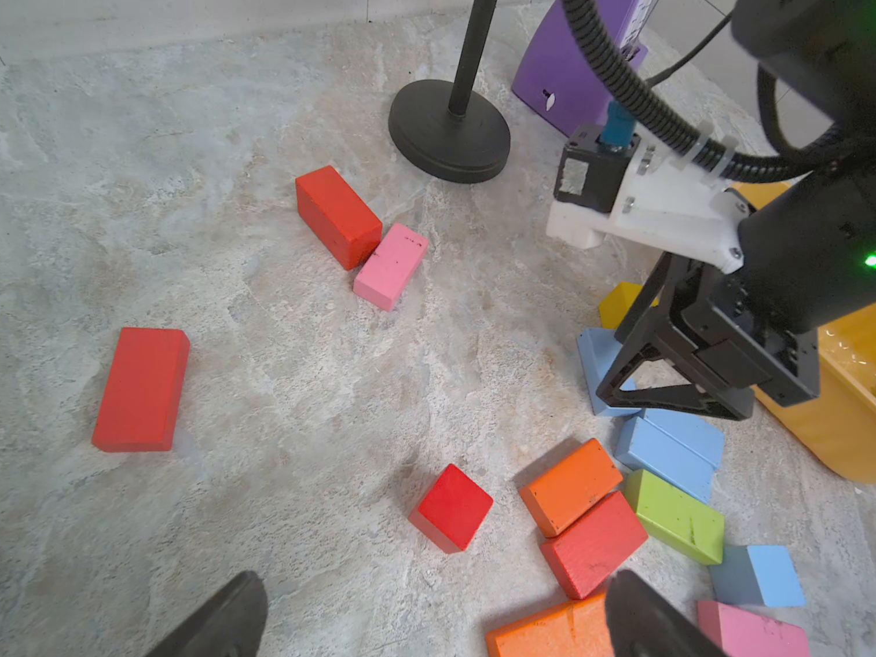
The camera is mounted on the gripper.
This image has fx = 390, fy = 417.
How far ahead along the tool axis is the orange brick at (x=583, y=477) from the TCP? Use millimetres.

About 111mm

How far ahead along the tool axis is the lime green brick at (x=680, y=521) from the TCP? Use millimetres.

About 102mm

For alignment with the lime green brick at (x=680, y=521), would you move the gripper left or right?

Right

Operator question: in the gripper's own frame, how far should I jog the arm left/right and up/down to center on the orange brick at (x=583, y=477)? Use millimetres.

Right by 83mm, down by 72mm

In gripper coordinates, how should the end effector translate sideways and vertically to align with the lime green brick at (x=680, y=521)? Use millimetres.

Right by 142mm, down by 95mm

